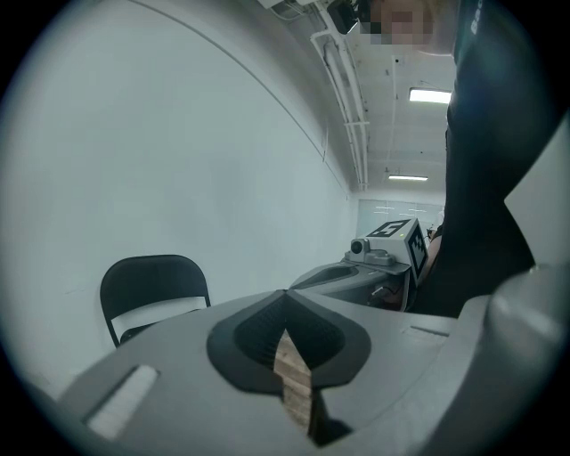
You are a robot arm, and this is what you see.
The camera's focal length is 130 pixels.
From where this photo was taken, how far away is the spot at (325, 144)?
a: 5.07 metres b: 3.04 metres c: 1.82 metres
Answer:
c: 1.82 metres
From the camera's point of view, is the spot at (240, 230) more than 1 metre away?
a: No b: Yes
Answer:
a: No
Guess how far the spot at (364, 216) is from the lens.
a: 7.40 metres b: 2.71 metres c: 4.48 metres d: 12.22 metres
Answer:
c: 4.48 metres
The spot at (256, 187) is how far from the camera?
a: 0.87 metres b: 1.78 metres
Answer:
a: 0.87 metres
